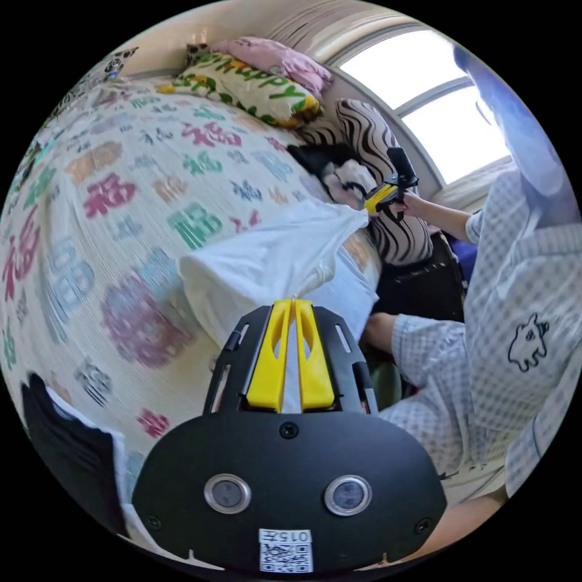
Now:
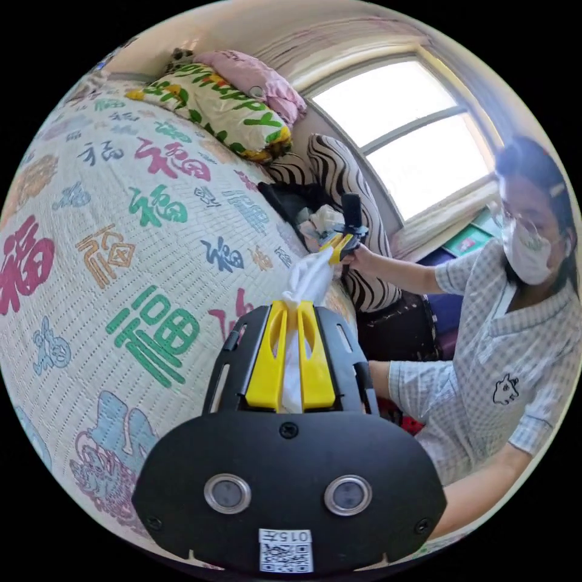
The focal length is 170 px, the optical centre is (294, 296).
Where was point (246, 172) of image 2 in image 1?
[276, 137]
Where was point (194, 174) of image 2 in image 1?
[228, 142]
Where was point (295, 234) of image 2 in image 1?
[320, 184]
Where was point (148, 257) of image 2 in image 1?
[196, 188]
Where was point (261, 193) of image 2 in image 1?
[289, 152]
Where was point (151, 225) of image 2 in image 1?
[198, 173]
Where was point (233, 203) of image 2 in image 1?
[260, 160]
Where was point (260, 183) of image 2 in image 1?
[289, 146]
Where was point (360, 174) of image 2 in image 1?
[388, 132]
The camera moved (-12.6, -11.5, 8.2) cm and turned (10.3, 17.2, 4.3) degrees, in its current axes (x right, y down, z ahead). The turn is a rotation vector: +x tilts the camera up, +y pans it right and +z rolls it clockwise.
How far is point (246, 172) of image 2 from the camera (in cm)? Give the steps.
Same point in image 1: (276, 137)
Lens distortion: too large to triangulate
Estimated depth ≈ 56.5 cm
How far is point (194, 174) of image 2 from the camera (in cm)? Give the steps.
Same point in image 1: (228, 142)
Lens distortion: too large to triangulate
Estimated depth ≈ 29.9 cm
